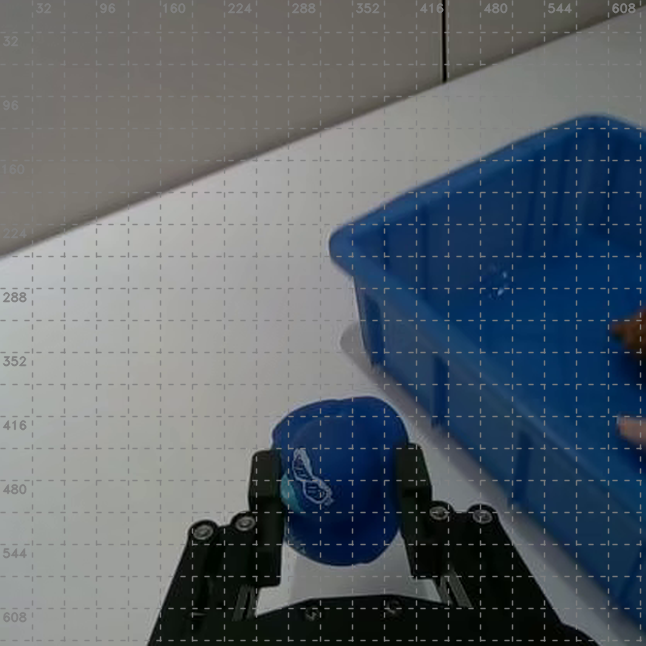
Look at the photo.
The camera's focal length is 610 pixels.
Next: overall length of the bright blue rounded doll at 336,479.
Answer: Approximately 0.045 metres
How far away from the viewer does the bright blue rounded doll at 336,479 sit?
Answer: Approximately 0.162 metres
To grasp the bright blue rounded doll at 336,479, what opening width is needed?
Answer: Approximately 0.032 metres
